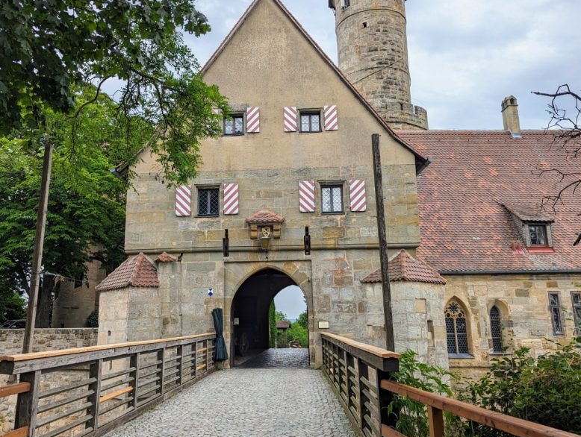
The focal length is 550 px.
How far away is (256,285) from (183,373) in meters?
13.4

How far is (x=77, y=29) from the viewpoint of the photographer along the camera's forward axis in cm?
634

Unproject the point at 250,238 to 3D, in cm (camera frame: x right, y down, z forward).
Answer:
(-113, 55, 1545)

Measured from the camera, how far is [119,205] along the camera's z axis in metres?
21.9

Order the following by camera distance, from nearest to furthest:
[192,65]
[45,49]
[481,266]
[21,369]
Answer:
[21,369]
[45,49]
[192,65]
[481,266]

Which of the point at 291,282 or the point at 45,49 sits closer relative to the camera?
the point at 45,49

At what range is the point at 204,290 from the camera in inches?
603

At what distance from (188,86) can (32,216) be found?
13557 millimetres

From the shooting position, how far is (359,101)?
16.0m

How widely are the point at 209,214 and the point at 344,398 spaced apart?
8495mm

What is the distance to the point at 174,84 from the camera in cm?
769

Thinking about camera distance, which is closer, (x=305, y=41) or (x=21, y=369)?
(x=21, y=369)

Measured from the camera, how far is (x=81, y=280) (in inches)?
857

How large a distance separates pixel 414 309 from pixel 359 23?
20.9 m

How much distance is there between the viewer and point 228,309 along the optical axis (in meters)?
15.3

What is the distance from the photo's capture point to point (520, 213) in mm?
19156

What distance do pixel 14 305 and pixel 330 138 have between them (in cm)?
1536

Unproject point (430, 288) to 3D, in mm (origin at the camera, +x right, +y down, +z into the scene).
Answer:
(3500, 1745, 14096)

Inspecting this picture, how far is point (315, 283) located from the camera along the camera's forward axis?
15371mm

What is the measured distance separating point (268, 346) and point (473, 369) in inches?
468

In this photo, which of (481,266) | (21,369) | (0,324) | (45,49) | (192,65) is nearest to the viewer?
(21,369)

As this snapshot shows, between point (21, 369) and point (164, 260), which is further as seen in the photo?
point (164, 260)

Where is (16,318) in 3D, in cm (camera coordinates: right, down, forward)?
(-1215, 443, 2406)
